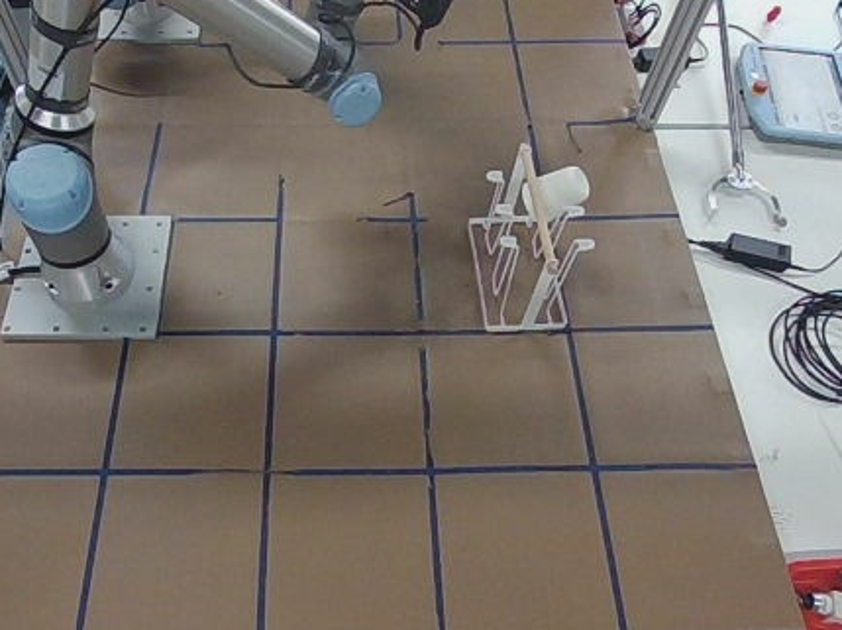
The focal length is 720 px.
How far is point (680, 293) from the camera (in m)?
1.207
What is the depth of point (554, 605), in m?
0.962
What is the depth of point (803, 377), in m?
1.217
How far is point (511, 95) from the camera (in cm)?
145.3
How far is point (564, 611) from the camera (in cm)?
95.9
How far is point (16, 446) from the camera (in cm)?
108.4
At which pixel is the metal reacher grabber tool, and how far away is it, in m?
(738, 177), 1.417 m
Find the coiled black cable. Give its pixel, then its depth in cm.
(833, 346), 122.8 cm
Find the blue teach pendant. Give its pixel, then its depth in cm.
(789, 95), 152.1 cm
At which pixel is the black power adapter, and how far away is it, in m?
(774, 256), 1.325 m
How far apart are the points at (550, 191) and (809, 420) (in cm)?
56.6
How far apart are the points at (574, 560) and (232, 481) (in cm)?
49.2
